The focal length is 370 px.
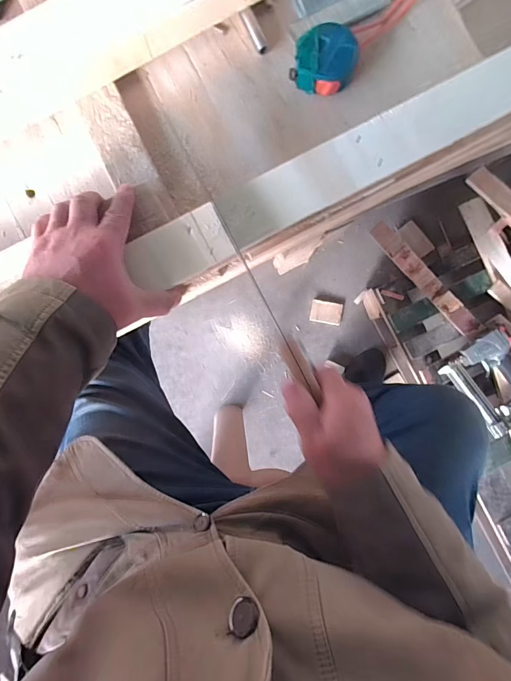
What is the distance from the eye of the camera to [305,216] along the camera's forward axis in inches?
14.78

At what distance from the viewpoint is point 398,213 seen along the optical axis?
102.6 centimetres

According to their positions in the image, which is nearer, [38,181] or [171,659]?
[171,659]

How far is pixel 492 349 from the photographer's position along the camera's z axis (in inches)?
32.79

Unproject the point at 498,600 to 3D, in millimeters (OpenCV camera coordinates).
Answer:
(197, 211, 299)

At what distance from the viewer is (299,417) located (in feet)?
1.087

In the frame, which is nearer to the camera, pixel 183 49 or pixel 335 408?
pixel 335 408

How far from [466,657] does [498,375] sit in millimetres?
799

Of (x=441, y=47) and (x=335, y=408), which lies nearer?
(x=335, y=408)

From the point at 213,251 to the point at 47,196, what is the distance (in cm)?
21.4

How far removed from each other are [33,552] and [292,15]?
68.8 cm

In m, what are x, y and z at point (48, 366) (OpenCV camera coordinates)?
(-0.167, 0.021, 0.297)

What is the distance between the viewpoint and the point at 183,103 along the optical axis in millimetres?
428

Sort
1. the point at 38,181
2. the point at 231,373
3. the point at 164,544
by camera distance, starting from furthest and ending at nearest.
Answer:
the point at 231,373 > the point at 38,181 > the point at 164,544

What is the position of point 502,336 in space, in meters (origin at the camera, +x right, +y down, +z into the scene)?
(0.553, -0.009, 0.825)

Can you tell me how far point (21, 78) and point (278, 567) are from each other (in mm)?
528

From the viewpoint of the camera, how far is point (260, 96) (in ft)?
1.404

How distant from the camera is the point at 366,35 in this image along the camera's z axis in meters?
0.437

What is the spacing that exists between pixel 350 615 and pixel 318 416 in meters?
0.143

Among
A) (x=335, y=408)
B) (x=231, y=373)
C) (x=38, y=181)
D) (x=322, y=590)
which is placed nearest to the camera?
(x=322, y=590)

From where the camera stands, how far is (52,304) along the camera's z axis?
0.988ft

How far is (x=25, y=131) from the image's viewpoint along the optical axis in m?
0.417

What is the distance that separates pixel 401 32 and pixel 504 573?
1.196 metres
